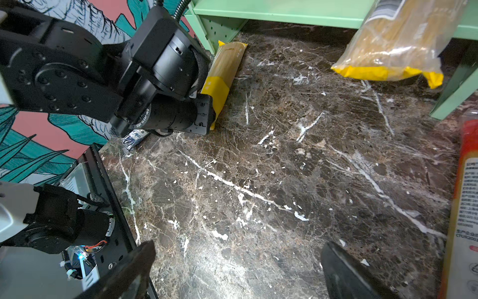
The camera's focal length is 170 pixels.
- how far forward must the claw go to be level with the yellow bag near (402, 36)
Round it. Spell it out.
- ten centimetres
- If the end effector should aim straight at the yellow bag near (402, 36), what in-plane move is needed? Round it. Spell it out.
- thirteen centimetres right / eleven centimetres up
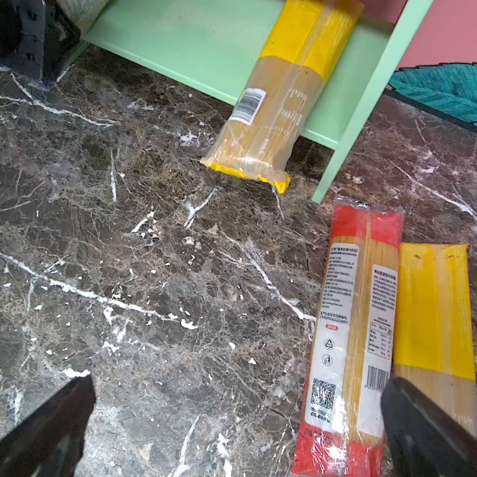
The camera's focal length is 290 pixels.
- how far forward must the claw go to be level with the red-ended pack near (341, 440)
Round it. Spell it out.
- ten centimetres
- If the end effector should aim straight at the red-ended pack near (341, 440), what in-plane move is needed? Round it. Spell it out.
- eleven centimetres right / twenty-one centimetres down
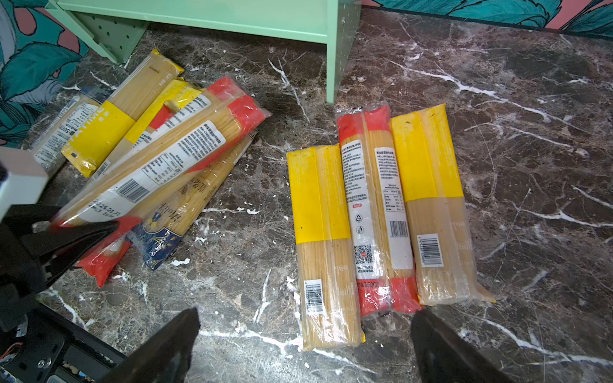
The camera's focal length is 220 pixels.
- how far forward must the claw go to be level with the yellow pack near (420, 129)
Round it. Spell it out.
- twenty-seven centimetres
- If the end effector should aim straight at the yellow pack near (420, 129), what in-plane move is needed? Round it. Spell it out.
- eighteen centimetres right / three centimetres up
